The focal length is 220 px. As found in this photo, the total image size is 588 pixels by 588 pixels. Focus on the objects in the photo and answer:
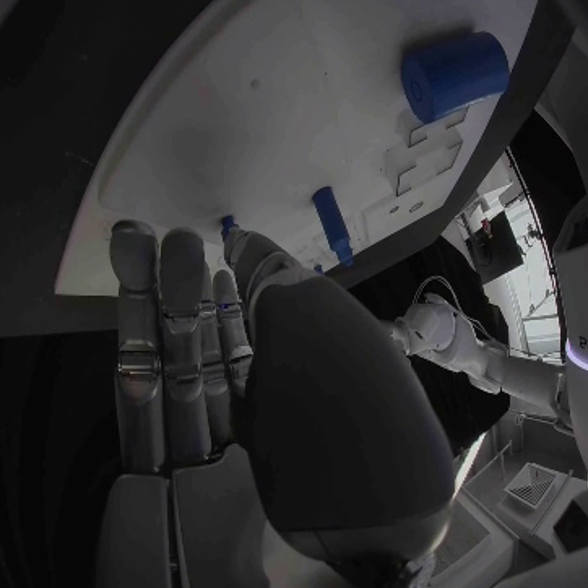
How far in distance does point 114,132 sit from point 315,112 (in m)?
0.095

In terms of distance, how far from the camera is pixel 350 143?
0.141 meters

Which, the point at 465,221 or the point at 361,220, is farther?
the point at 465,221

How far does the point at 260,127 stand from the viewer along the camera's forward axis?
3.67 inches

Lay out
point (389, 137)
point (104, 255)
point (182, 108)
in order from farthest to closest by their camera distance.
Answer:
point (389, 137)
point (104, 255)
point (182, 108)

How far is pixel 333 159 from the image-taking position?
0.446 ft

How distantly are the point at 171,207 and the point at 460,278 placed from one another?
1.805 m

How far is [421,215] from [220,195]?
1.152 feet

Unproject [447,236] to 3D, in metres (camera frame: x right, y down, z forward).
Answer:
(1.201, -0.378, 1.473)

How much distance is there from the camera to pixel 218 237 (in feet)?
0.518

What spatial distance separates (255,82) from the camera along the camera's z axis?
0.239 feet

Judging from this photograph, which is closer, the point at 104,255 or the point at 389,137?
the point at 104,255

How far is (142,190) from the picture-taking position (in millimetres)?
87

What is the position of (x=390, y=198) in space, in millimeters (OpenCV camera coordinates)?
(110, -87, 230)

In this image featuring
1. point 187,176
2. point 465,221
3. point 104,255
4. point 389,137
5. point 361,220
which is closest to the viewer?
point 187,176

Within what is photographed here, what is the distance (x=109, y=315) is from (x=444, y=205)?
55.6 cm

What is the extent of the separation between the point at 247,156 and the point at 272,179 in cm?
2.7

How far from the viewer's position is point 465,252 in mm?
1480

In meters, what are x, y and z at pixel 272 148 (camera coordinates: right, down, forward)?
(-0.011, -0.062, 0.108)

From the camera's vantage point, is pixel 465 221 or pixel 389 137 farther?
pixel 465 221

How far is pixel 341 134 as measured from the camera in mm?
119

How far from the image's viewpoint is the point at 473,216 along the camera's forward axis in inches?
54.43

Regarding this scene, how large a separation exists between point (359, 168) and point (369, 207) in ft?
0.244
